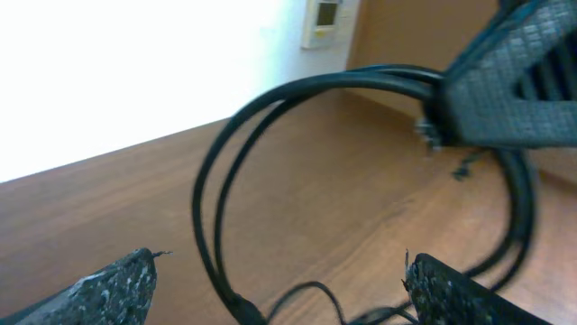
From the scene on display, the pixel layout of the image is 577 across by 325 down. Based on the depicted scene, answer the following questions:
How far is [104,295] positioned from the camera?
68mm

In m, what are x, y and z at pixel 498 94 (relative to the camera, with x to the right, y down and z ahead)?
(0.050, -0.017, 0.069)

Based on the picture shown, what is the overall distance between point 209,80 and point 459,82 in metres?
0.589

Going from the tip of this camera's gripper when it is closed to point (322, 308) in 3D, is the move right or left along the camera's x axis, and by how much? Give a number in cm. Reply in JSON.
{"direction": "right", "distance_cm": 3.8}

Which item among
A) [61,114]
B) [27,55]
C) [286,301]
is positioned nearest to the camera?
[286,301]

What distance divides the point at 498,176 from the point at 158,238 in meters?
0.673

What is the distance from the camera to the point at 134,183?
456mm

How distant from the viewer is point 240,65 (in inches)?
25.31

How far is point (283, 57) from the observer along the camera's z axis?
28.60 inches

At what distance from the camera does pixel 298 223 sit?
431 mm

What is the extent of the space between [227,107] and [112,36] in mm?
273

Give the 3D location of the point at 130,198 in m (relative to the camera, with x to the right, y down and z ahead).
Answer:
(-0.234, 0.051, 0.429)

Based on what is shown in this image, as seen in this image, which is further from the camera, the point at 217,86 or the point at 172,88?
the point at 217,86

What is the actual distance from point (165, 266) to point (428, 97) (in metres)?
0.353

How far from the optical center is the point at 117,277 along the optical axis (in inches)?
2.89

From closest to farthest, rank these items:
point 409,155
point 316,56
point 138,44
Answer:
point 138,44
point 409,155
point 316,56

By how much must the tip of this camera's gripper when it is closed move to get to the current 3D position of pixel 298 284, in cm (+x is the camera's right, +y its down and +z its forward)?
(1.3, 11.0, 25.2)

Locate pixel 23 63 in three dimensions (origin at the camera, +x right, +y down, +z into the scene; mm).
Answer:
(-348, -131, 381)

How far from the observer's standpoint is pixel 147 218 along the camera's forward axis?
1.319 ft

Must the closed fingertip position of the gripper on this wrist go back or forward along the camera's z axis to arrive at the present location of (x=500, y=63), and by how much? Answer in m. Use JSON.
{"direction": "back", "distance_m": 0.027}

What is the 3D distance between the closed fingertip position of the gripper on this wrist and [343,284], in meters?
0.292

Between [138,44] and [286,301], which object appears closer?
[286,301]

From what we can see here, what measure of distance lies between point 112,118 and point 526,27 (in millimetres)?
557

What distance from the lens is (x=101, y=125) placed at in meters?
0.486

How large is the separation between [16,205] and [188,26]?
1.238 ft

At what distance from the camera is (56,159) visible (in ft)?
1.507

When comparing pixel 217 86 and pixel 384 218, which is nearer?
pixel 384 218
